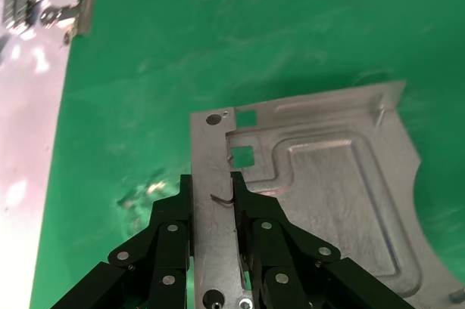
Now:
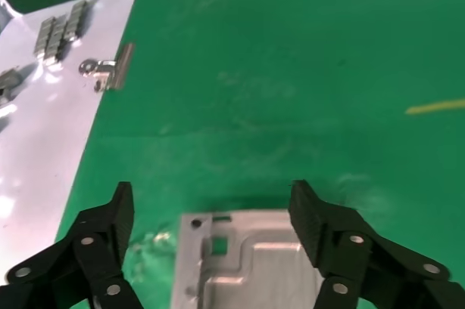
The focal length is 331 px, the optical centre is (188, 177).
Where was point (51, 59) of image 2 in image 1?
[22, 25]
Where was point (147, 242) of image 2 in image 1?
[140, 195]
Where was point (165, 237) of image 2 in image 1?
[160, 187]
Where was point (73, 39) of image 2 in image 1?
out of view
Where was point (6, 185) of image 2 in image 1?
[0, 167]
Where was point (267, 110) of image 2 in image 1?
[258, 17]
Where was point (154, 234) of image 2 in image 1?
[147, 185]
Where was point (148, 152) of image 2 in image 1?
[127, 96]
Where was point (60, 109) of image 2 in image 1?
[41, 77]
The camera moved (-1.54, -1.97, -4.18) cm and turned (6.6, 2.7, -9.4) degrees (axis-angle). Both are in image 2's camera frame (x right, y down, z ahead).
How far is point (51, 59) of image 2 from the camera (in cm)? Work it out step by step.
Same point in image 1: (22, 25)
Lens distortion: small
Without the rotation = (22, 25) rotated by (-6.6, -2.7, 9.4) degrees = (34, 41)
Shift in y = 41 − 59 = -18 px
Pixels from centre = 41 − 177 = -136 px
Depth = (focal length × move down − pixels from centre × move ahead) / shift = (331 × (-1.97) − (-136) × (-4.18)) / (-18) = (-652.07 − 568.48) / (-18) = -1220.55 / (-18) = 67.8 cm
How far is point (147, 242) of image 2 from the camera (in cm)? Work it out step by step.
Same point in image 1: (140, 195)
Lens distortion: small
Without the rotation = (140, 195) rotated by (-6.6, -2.7, 9.4) degrees = (118, 224)
Shift in x = 118 − 147 = -29 px
Pixels from centre = 118 − 188 = -70 px
Depth = (focal length × move right − pixels from centre × move ahead) / shift = (331 × (-1.54) − (-70) × (-4.18)) / (-29) = (-509.74 − 292.6) / (-29) = -802.34 / (-29) = 27.7 cm
